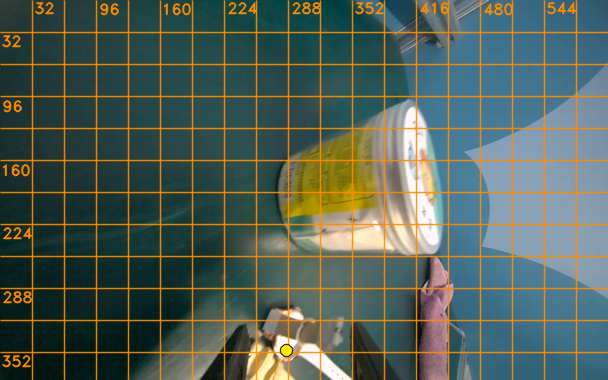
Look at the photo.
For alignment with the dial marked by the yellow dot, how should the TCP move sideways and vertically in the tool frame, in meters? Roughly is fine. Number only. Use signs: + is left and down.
+0.01, +0.05
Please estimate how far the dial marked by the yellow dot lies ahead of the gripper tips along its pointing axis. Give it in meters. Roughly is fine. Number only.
0.02
